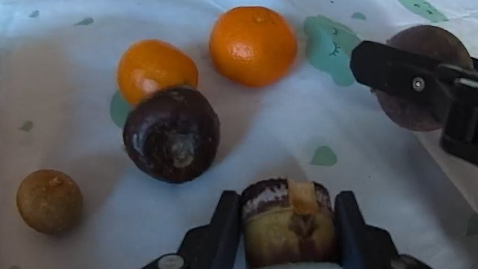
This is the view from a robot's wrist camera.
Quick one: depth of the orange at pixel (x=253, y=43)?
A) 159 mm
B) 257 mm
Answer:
A)
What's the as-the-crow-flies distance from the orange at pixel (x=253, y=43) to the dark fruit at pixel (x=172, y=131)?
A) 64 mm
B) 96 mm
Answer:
A)
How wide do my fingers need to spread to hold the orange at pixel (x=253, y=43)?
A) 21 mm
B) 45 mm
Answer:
B)
